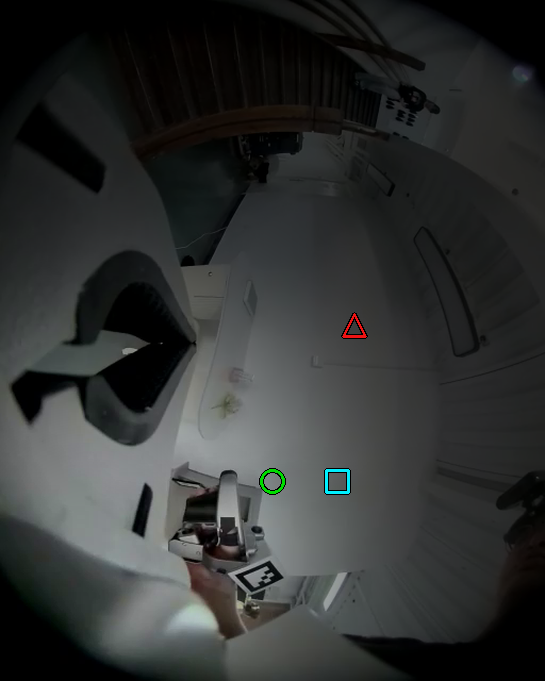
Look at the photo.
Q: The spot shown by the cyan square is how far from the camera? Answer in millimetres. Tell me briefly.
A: About 948 mm from the camera.
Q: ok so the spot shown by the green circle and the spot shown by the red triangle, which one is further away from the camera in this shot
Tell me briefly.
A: The spot shown by the red triangle is the more distant one.
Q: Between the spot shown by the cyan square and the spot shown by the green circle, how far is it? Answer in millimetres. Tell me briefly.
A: About 499 mm, straight-line.
